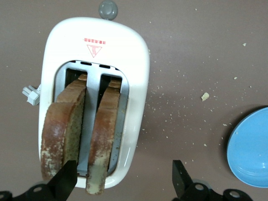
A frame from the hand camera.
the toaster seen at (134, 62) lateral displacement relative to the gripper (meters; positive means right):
0.009
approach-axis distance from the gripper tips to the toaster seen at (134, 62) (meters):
0.032
